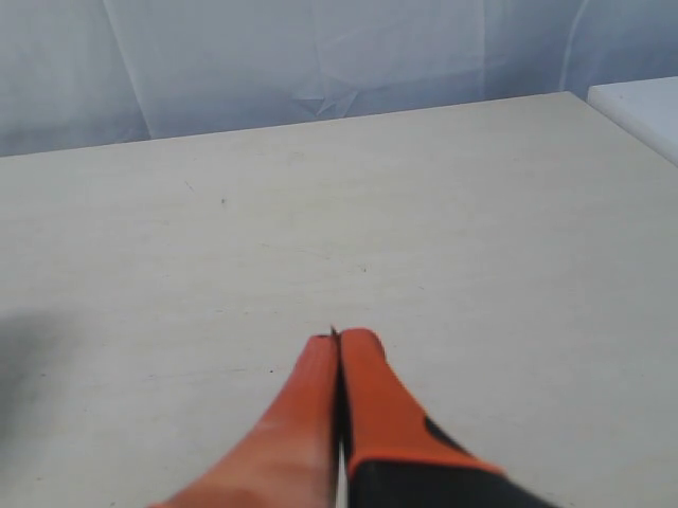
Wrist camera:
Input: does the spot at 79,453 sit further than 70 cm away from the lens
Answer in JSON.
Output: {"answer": false}
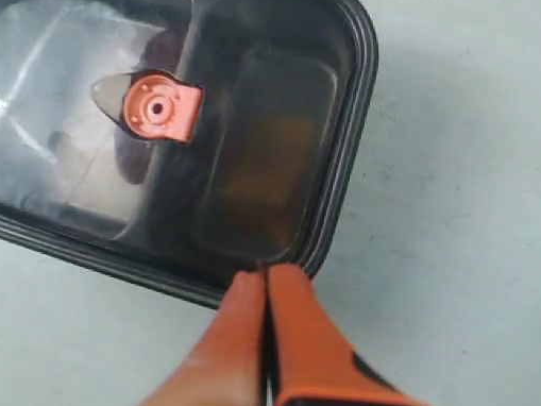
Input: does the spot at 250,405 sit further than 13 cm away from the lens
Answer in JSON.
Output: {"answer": false}
